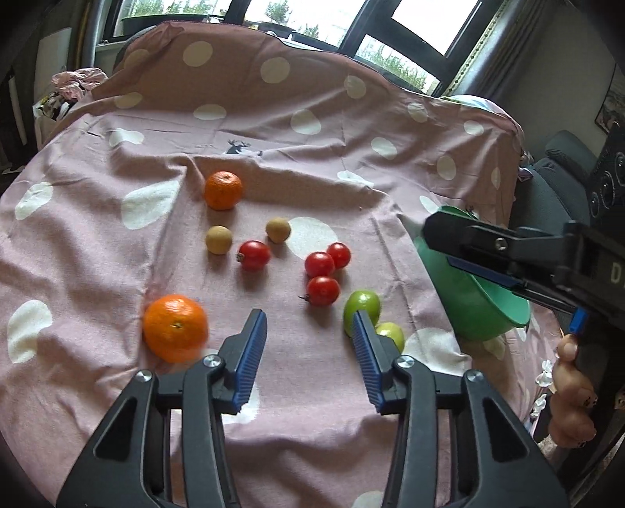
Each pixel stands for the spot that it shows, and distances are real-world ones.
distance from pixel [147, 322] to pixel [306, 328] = 129 millimeters
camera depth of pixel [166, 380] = 68 millimeters
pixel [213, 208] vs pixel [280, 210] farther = pixel [280, 210]
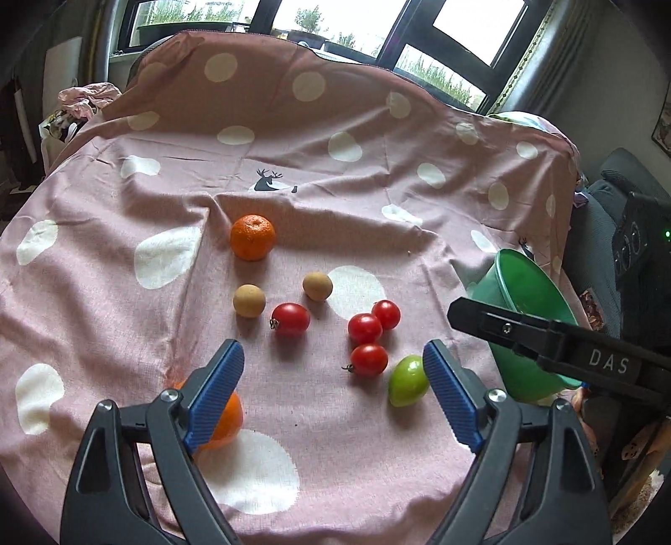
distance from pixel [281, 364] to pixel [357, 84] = 540 millimeters
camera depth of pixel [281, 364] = 186 millimeters
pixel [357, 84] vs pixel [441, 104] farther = pixel [441, 104]
